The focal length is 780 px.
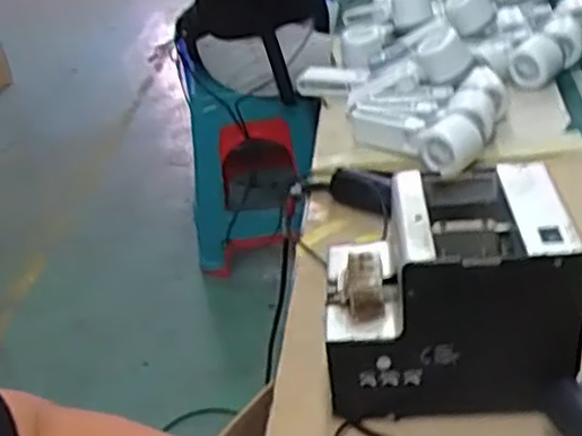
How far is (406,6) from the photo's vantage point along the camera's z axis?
47.90 inches

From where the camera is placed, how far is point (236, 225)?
206.7 cm

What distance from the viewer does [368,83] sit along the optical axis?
3.531 feet

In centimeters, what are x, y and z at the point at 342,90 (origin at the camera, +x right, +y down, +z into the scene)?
(7.4, -18.2, 110.7)

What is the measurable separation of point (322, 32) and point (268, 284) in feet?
2.277

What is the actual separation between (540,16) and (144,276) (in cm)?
138.9

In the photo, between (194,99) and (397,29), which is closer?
(397,29)

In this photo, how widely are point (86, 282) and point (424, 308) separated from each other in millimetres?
1895

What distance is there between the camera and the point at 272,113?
1922 mm

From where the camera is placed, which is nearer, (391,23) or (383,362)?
(383,362)

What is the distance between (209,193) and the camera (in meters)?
2.088

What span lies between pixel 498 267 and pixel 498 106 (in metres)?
0.518

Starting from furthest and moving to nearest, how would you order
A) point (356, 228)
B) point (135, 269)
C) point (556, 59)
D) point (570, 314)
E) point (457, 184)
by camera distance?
point (135, 269) > point (556, 59) > point (356, 228) > point (457, 184) > point (570, 314)

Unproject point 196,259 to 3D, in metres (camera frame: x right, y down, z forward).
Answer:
(-0.266, 0.116, 2.176)

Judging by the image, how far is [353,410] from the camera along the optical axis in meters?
0.597

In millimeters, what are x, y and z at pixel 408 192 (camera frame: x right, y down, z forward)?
(88, -19, 582)

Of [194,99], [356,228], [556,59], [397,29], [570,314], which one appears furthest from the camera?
[194,99]

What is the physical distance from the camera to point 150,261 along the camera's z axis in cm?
229.3

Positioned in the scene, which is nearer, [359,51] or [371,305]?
[371,305]

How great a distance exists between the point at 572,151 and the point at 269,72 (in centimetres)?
104.3

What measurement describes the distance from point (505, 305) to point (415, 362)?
0.078 metres

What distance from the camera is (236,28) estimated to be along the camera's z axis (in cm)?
209.5

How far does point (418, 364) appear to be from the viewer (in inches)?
22.18
